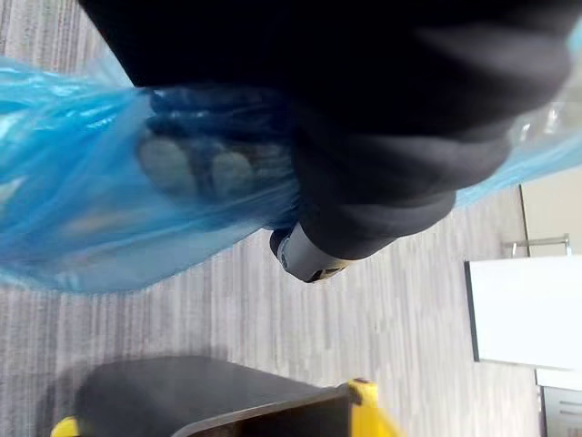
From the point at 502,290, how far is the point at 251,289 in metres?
2.284

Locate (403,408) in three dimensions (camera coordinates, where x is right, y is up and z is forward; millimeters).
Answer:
(475, -819, 1249)

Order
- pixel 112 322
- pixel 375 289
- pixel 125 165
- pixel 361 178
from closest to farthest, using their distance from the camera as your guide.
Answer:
pixel 361 178 < pixel 125 165 < pixel 112 322 < pixel 375 289

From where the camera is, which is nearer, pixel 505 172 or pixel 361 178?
pixel 361 178

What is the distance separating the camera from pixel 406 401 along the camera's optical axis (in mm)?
1271

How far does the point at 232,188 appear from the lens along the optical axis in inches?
3.95

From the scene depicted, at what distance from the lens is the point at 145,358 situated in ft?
1.860

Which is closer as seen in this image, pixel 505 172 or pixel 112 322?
pixel 505 172

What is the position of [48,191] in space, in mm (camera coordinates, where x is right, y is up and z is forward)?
(-86, 12, 94)

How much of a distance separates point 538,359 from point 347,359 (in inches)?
72.16

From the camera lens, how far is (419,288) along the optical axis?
153.2cm

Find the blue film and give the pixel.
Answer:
(72, 219)

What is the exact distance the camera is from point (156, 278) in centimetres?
16.5

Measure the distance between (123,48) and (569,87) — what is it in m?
0.130

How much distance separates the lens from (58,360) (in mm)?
471

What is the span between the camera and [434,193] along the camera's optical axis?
73 mm

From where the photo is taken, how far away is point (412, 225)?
0.092m

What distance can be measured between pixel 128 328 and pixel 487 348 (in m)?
2.510
